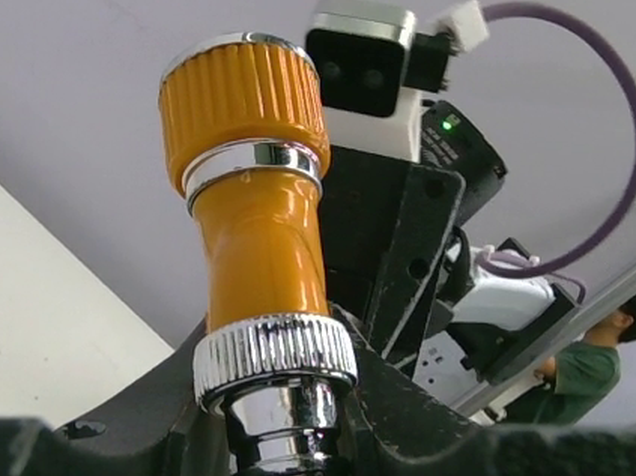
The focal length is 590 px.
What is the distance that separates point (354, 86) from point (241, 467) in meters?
0.19

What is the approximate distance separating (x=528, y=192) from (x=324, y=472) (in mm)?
817

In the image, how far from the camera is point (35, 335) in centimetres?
63.1

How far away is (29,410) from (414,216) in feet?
1.58

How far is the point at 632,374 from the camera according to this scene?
2.47m

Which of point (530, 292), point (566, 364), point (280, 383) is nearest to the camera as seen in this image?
point (280, 383)

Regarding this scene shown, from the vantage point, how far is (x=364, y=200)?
248 mm

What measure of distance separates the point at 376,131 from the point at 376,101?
0.01 m

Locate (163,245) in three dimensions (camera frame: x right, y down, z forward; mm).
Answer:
(-229, 11, 860)

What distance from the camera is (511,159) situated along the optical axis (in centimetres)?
83.1

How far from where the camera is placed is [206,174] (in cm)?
11.9

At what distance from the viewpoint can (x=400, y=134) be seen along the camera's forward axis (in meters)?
0.25

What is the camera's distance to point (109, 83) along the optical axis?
0.81 metres

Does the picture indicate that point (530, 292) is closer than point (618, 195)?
Yes

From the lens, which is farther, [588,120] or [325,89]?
[588,120]

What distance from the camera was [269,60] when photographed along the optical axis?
127 mm

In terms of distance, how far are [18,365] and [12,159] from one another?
0.37 m

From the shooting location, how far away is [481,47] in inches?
31.40

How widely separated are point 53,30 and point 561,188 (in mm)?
737

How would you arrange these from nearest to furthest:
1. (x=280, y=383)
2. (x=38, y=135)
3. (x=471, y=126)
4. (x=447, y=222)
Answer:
(x=280, y=383) < (x=447, y=222) < (x=471, y=126) < (x=38, y=135)

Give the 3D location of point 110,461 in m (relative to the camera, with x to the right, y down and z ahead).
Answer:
(-0.015, 0.017, 0.042)

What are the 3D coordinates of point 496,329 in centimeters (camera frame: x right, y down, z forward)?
(16.9, 8.7, 56.8)

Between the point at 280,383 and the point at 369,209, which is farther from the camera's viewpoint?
the point at 369,209
